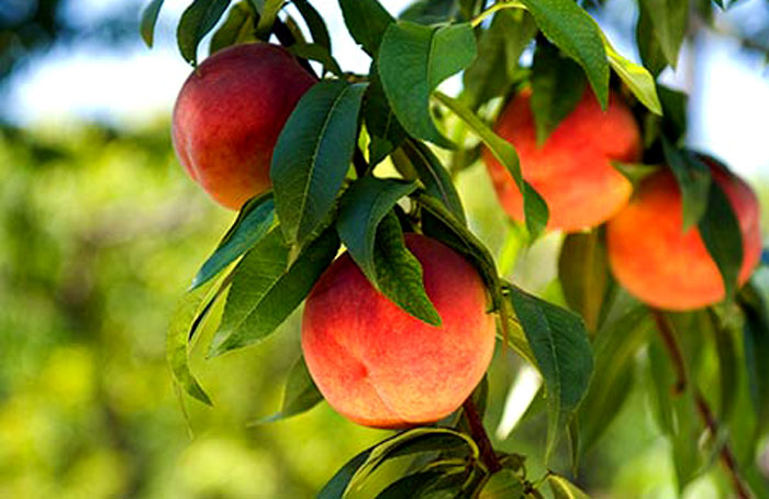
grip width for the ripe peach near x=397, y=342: 7 cm
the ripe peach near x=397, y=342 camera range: 64 cm
